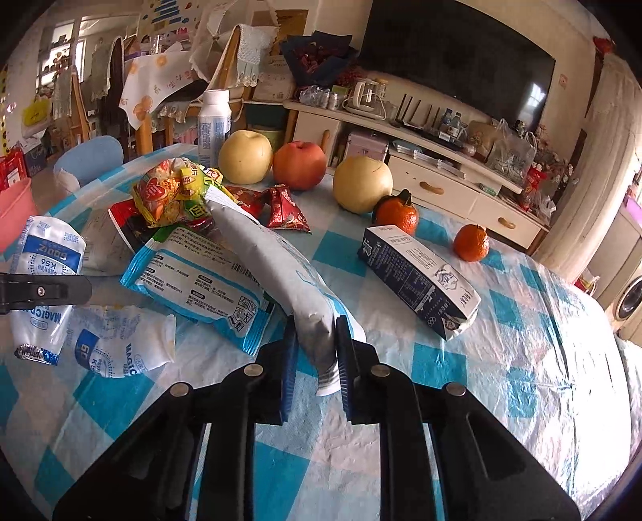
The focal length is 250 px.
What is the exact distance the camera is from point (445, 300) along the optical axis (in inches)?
7.22

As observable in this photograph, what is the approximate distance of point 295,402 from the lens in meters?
0.139

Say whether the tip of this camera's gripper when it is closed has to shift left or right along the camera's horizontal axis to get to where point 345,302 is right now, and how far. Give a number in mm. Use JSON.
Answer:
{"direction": "right", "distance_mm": 23}

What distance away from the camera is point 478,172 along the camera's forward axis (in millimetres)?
1086

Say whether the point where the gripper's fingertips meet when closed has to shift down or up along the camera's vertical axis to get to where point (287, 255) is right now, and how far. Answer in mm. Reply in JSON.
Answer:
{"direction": "up", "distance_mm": 39}

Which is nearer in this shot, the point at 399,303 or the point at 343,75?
the point at 399,303

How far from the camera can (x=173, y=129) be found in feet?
3.952

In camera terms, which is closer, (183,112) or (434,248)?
(434,248)

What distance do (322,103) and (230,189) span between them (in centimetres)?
112.2

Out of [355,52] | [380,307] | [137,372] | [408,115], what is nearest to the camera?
[137,372]

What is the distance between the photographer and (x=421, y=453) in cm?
4.1

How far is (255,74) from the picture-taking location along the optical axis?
3.551 feet

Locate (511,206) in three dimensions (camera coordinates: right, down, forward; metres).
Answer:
(1.128, -0.317, 1.071)

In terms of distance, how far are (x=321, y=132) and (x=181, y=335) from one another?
4.275ft

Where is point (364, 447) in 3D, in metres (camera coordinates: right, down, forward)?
(0.030, 0.117, 0.120)

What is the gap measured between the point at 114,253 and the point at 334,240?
0.231 meters

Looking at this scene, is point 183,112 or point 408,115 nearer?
point 183,112

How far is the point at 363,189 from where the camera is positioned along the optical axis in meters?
0.288

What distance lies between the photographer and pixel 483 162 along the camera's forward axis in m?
1.127

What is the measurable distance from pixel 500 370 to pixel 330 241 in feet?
0.750

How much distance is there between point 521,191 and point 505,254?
117.9 centimetres

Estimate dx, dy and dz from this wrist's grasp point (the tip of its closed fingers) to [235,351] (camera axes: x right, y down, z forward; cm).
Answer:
(-5.8, 2.6, 2.8)

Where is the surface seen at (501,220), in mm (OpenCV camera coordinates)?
(1090, -243, 1144)

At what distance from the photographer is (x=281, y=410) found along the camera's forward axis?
0.063 m

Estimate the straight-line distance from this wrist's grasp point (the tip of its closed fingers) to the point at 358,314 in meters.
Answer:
0.080

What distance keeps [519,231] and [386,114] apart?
1097 mm

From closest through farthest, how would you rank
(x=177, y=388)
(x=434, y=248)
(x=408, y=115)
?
(x=177, y=388) → (x=434, y=248) → (x=408, y=115)
